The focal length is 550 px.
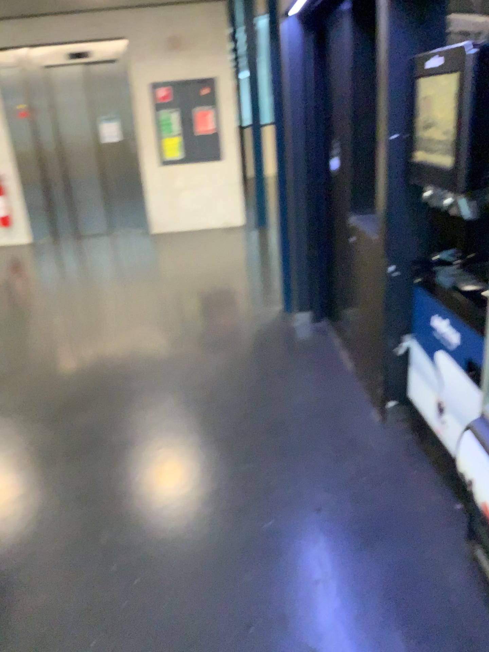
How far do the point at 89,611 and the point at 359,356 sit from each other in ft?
5.14

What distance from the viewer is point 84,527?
2.04m

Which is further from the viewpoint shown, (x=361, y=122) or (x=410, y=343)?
(x=361, y=122)

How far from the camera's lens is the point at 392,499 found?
6.77 feet

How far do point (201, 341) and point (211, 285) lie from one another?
4.25 feet

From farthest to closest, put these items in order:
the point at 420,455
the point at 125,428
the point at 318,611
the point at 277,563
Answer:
the point at 125,428 > the point at 420,455 > the point at 277,563 > the point at 318,611

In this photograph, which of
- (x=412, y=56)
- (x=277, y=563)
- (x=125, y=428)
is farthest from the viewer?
(x=125, y=428)

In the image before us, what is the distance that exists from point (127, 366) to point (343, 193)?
1.65 meters

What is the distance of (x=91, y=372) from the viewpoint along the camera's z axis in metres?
3.33

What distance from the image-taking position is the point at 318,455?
236 centimetres

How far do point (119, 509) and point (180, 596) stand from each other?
0.52 metres

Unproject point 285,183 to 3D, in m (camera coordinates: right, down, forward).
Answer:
(0.26, -0.84, 3.39)

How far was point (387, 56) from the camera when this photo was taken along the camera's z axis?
2.01 metres

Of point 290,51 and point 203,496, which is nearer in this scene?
point 203,496

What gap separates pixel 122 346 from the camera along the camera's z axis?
3.69 metres

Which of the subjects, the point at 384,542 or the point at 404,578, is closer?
the point at 404,578

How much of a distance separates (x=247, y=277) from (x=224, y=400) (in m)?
2.24

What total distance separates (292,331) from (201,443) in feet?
4.64

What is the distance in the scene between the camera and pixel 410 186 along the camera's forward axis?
2141mm

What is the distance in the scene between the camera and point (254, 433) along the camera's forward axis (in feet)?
8.41

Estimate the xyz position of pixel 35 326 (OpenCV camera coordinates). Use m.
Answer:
(-1.59, 0.05, 4.20)

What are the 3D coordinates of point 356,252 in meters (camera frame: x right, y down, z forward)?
(0.54, -0.32, 2.60)

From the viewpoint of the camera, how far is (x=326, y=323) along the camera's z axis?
3.73 metres
